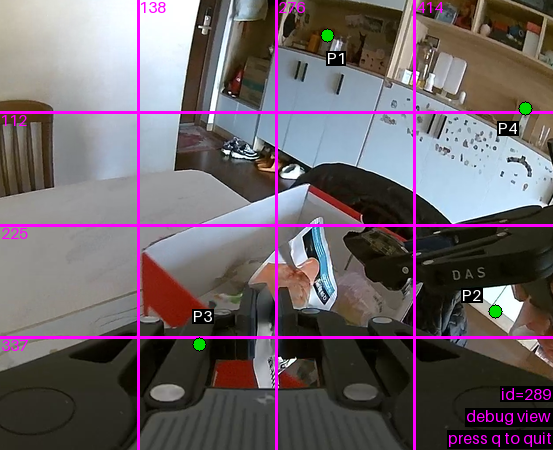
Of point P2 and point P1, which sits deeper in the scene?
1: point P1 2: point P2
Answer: 1
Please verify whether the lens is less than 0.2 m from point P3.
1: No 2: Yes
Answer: 2
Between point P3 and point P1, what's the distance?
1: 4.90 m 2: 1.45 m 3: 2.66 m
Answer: 3
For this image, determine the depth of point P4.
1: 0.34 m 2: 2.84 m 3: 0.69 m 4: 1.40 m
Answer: 4
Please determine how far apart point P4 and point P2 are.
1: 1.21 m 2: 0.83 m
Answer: 1
